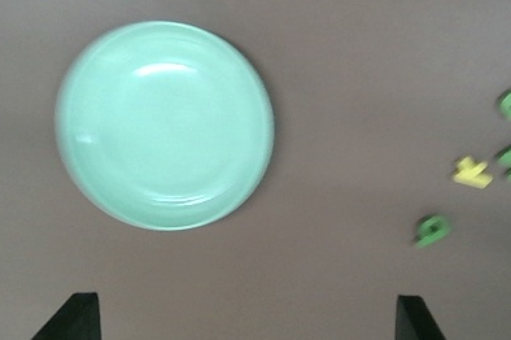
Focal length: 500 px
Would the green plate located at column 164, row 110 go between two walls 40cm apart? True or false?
True.
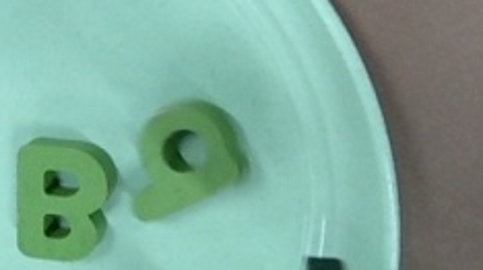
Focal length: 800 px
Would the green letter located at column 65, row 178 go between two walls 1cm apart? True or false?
False.
